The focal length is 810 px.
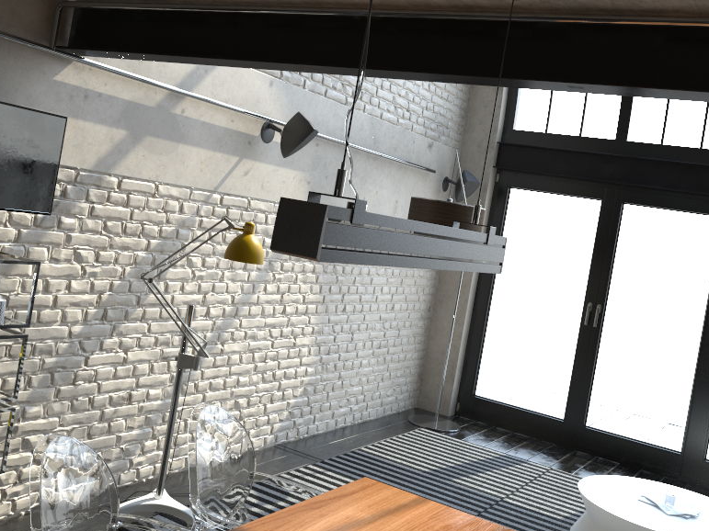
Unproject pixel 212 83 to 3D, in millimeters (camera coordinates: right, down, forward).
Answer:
(-818, -1055, 4668)

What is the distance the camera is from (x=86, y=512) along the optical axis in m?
2.46

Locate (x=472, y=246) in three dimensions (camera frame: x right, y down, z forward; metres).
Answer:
(0.34, -0.05, 2.35)

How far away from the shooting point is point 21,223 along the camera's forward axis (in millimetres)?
3771

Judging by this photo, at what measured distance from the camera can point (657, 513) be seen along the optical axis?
482 centimetres

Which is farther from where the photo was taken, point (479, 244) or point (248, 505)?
point (248, 505)

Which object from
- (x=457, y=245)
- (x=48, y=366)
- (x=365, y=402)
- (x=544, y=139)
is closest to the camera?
(x=457, y=245)

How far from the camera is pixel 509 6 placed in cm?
256

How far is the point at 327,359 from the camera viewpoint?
633cm

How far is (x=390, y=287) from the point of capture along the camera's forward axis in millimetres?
7022

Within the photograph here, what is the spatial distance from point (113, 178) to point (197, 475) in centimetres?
190

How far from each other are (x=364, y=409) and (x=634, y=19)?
5090mm

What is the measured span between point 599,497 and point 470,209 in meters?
2.07

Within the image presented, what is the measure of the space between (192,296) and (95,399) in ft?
2.73

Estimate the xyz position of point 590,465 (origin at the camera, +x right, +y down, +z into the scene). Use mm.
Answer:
(1975, 1667, 6861)

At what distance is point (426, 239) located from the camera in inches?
81.8

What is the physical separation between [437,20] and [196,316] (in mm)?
2705

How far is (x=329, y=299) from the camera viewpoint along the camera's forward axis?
619 cm

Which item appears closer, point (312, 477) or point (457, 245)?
point (457, 245)

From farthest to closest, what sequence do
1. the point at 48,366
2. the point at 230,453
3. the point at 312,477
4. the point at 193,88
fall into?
the point at 312,477, the point at 193,88, the point at 48,366, the point at 230,453

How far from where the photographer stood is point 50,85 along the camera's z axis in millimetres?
3753

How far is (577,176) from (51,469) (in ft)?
19.0

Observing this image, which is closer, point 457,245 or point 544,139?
point 457,245
